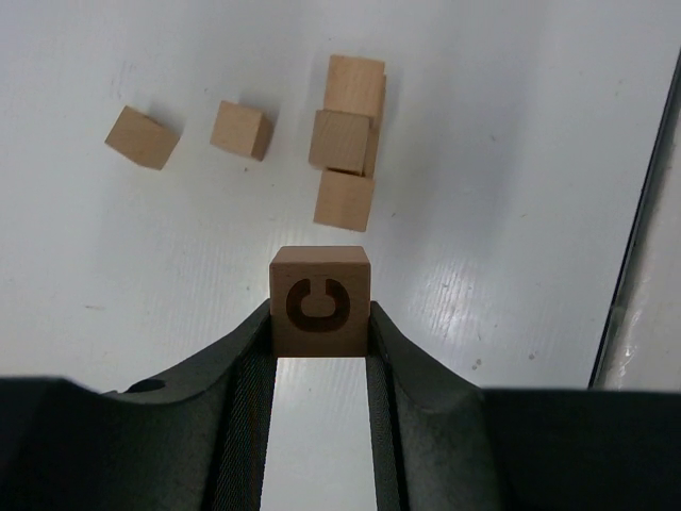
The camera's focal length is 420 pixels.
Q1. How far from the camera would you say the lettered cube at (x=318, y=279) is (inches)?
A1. 4.9 inches

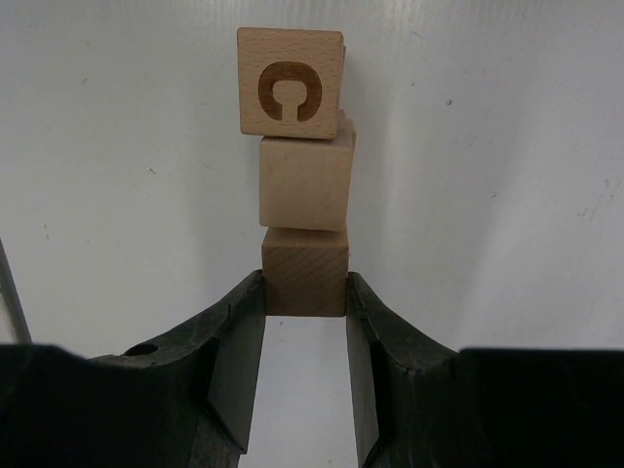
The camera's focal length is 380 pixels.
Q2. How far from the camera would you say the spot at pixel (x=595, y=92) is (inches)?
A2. 8.0 inches

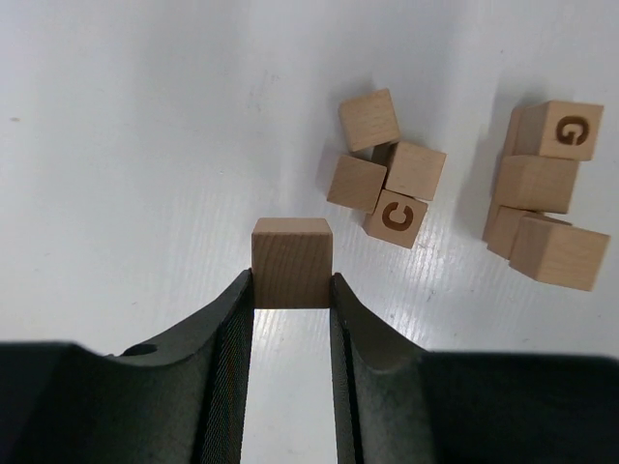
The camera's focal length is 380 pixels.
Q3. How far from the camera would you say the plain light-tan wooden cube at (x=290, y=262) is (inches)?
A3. 5.6 inches

